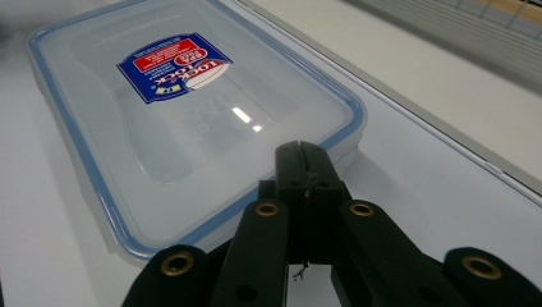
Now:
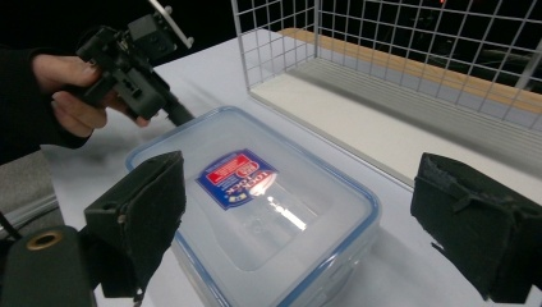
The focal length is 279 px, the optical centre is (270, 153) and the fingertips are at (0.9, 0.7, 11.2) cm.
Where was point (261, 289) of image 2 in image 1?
[178, 208]
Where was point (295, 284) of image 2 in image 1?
[227, 204]
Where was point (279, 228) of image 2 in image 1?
[217, 131]
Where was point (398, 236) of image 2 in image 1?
[381, 164]
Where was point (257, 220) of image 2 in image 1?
[188, 119]
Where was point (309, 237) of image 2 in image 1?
[258, 146]
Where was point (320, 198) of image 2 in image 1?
[282, 99]
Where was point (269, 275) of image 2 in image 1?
[193, 190]
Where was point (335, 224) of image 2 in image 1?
[297, 133]
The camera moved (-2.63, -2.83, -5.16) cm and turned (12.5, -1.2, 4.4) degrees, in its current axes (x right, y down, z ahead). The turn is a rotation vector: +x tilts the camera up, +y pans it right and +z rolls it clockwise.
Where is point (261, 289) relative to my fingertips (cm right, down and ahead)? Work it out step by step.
In image 1: (178, 208)
Lens distortion: small
Without the rotation = (178, 208) rotated by (-12.5, 1.2, -4.4) degrees = (185, 282)
Parallax in x = 185 - 261 = -76 px
Pixels from centre = 185 - 270 = -85 px
Depth = (focal length * move right - pixels from centre * move ahead) / parallax = (279 * (-2.63) - (-85) * (-5.16)) / (-76) = (-733.77 - 438.6) / (-76) = -1172.37 / (-76) = 15.4 cm
Right of the camera = (x - centre x) * depth / focal length = (261 - 270) * 15.4 / 279 = -0.5 cm
Down from the camera = (y - centre y) * depth / focal length = (289 - 153) * 15.4 / 279 = 7.5 cm
Offset = (right, down, depth) - fingertips = (-0.5, 7.5, 15.4) - (0.9, 0.7, 11.2) = (-1.4, 6.8, 4.2) cm
Would the fingertips close on that exact spot? no
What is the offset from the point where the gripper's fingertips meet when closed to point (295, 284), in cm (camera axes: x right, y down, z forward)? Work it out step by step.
In image 1: (227, 204)
Lens distortion: small
Without the rotation = (227, 204) rotated by (-12.5, 1.2, -4.4) degrees = (237, 274)
Parallax in x = 237 - 295 = -58 px
Pixels from centre = 237 - 270 = -33 px
Depth = (focal length * move right - pixels from centre * move ahead) / parallax = (279 * (-2.63) - (-33) * (-5.16)) / (-58) = (-733.77 - 170.28) / (-58) = -904.05 / (-58) = 15.6 cm
Right of the camera = (x - centre x) * depth / focal length = (295 - 270) * 15.6 / 279 = 1.4 cm
Down from the camera = (y - centre y) * depth / focal length = (284 - 153) * 15.6 / 279 = 7.3 cm
Offset = (right, down, depth) - fingertips = (1.4, 7.3, 15.6) - (0.9, 0.7, 11.2) = (0.5, 6.6, 4.4) cm
Would the fingertips close on that exact spot? no
